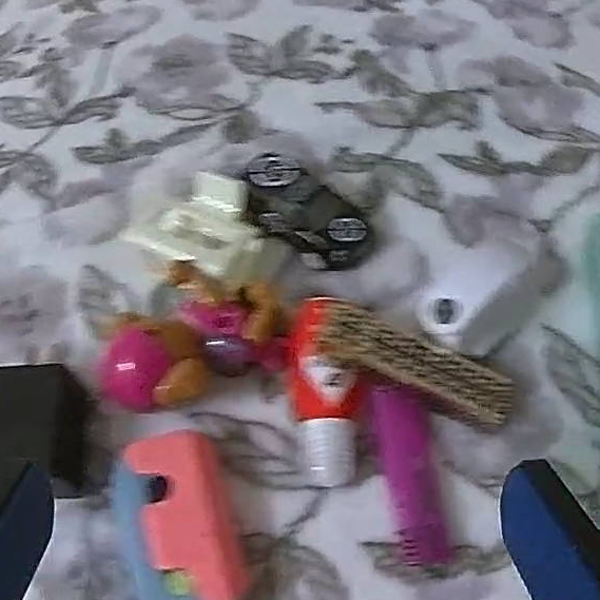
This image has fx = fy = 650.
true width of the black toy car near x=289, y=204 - 1.3 inches.
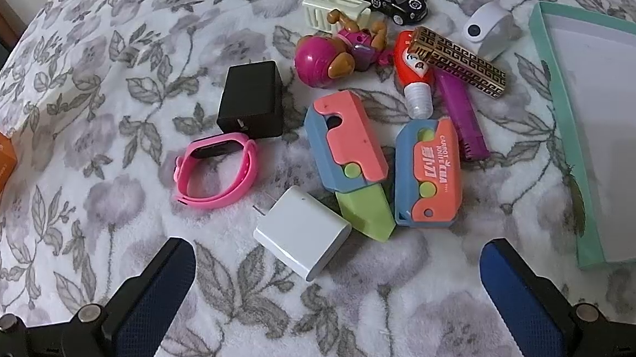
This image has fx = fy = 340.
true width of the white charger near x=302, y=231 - 1.8 inches.
